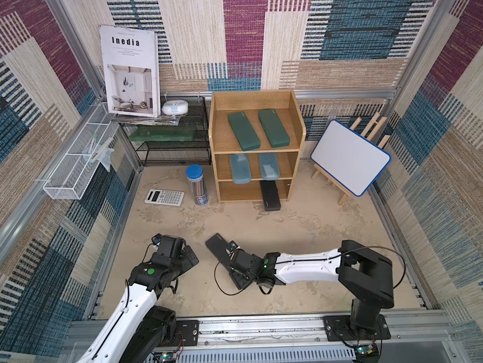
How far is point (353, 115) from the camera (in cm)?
106.7
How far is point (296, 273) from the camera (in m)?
0.561
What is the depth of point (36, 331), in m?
0.645
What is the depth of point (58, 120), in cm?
73.5
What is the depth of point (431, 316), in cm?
81.1
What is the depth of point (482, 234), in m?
0.649
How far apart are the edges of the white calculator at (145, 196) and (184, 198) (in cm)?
18.1
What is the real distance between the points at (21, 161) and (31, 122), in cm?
11.4
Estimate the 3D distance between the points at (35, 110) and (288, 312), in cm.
98.0
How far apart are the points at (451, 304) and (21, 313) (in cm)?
125.8
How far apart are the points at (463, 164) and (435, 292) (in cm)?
45.4
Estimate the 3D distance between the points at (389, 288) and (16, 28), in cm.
107.2
